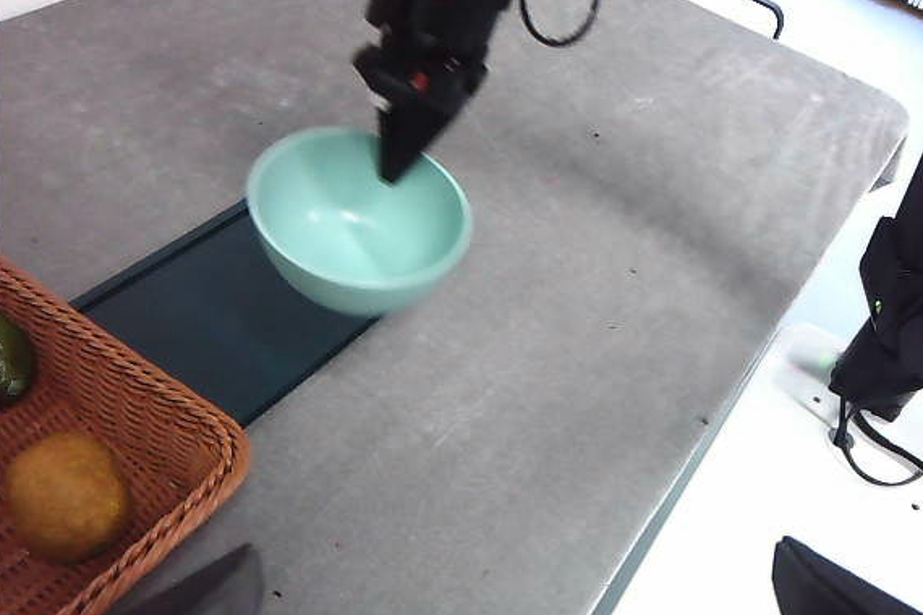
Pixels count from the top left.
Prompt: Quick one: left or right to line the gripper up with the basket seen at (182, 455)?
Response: Left

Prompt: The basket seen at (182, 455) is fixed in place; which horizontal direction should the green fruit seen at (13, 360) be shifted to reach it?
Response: Right

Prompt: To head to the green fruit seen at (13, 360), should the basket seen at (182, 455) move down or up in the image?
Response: Up

